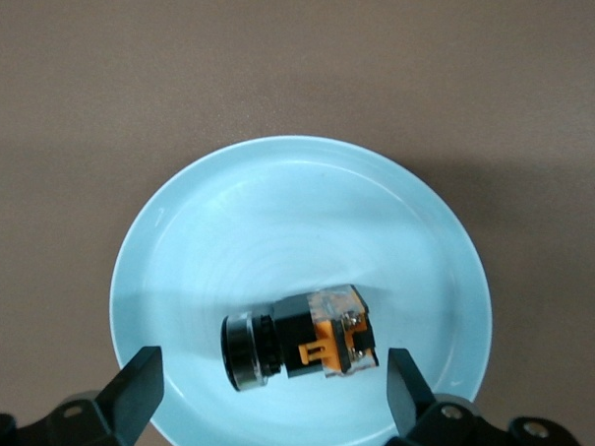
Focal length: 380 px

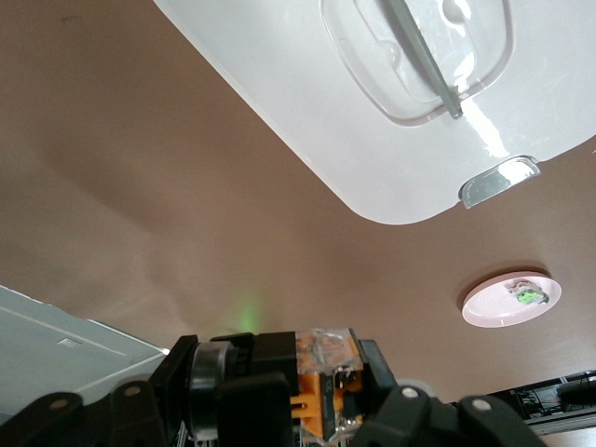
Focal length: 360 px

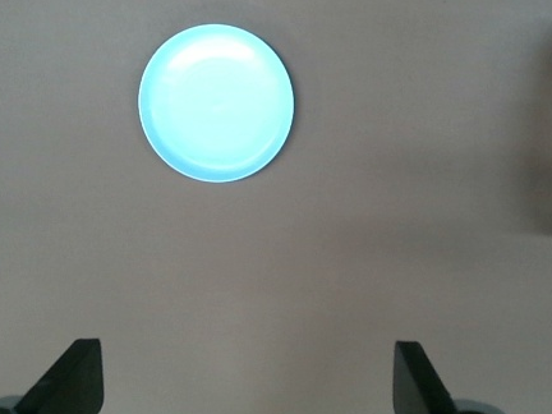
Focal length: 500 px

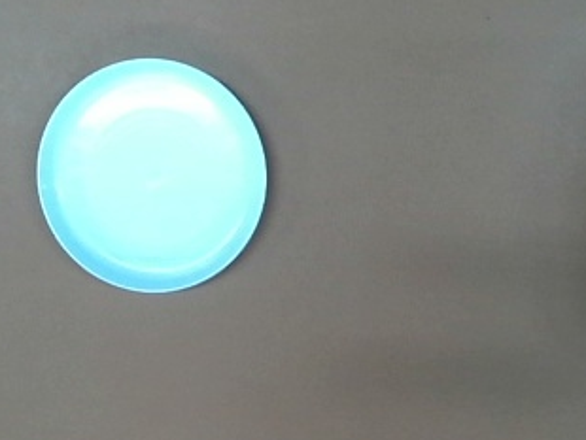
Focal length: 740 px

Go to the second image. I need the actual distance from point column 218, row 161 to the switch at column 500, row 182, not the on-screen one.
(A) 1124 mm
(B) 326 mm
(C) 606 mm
(B) 326 mm

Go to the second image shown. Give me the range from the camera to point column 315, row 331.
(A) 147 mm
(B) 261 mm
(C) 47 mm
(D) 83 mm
(A) 147 mm

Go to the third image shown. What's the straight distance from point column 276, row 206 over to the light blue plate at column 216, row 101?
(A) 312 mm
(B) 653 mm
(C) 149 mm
(C) 149 mm

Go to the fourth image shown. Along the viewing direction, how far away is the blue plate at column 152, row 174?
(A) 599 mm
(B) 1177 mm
(A) 599 mm

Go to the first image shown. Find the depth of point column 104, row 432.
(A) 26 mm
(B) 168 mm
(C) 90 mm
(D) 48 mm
(C) 90 mm

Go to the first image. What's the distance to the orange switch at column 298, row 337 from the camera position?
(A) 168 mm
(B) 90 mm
(A) 168 mm

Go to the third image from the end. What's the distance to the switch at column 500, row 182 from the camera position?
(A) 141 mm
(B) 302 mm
(B) 302 mm

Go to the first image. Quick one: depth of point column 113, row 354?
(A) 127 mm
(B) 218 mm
(B) 218 mm

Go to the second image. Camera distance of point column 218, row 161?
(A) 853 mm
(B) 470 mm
(B) 470 mm

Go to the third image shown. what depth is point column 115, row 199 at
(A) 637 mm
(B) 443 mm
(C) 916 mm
(A) 637 mm

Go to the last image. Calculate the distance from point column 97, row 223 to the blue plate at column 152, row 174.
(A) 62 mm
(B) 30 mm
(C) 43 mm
(A) 62 mm

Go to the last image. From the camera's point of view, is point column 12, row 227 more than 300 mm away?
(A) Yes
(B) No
(A) Yes

